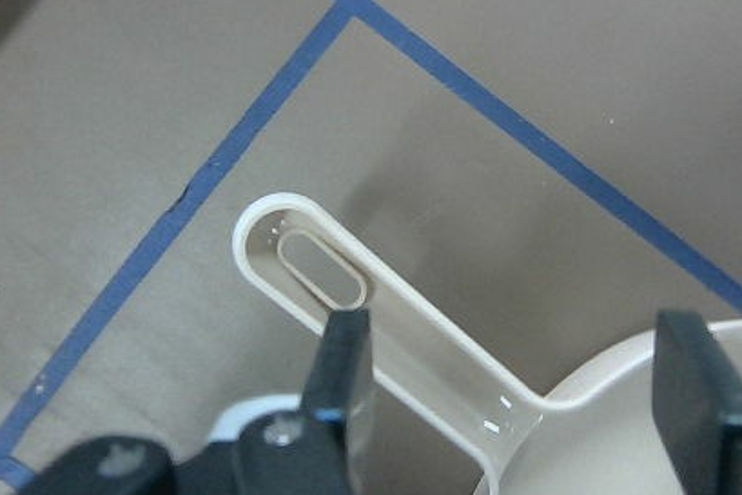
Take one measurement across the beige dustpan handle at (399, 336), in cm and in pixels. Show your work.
True size ≈ 14.1 cm
Edge pixels: (245, 213), (524, 436)
Size in the image = sqrt((524 - 245)^2 + (436 - 213)^2) = 357 px
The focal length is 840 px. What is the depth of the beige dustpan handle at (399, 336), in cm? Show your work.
Distance = focal length * true size / size in the image = 840 * 14.1 / 357 = 33.2 cm
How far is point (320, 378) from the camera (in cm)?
12.1
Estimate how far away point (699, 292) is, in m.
0.35
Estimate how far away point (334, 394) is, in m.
0.12
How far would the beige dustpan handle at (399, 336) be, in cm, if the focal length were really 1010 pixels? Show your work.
Distance = focal length * true size / size in the image = 1010 * 14.1 / 357 = 39.9 cm
